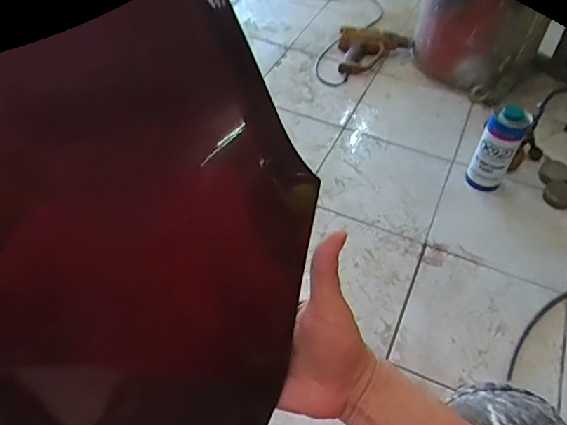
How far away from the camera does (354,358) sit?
37.3cm

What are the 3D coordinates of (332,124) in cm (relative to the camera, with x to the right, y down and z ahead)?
(13.1, -23.7, 133.6)

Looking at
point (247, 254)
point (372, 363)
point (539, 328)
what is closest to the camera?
point (372, 363)

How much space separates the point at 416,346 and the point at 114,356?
560 mm

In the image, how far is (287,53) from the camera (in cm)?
154.1

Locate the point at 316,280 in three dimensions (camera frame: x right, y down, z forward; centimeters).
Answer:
(2.4, 5.0, 37.0)

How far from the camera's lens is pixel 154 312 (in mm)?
604

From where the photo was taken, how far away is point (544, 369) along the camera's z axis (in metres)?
0.91

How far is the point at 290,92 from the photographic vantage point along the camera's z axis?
1407 mm

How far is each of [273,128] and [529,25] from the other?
3.721 ft

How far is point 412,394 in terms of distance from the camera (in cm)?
37.8

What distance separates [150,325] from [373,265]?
0.56 m

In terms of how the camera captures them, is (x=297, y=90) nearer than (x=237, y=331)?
No

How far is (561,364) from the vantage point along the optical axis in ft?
3.02

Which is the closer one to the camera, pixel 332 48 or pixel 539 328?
pixel 539 328

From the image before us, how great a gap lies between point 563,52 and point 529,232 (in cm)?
61.7

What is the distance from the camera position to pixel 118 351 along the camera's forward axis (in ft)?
1.99

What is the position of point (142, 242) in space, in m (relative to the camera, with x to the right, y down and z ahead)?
(-0.167, 0.035, 0.590)

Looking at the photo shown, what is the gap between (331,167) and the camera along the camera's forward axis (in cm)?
122.5

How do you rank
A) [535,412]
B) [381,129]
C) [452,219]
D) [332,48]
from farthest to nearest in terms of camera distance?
[332,48], [381,129], [452,219], [535,412]

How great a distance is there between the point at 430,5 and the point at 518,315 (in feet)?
2.82

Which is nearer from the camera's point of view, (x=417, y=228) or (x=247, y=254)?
(x=247, y=254)

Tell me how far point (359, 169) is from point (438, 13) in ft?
1.65
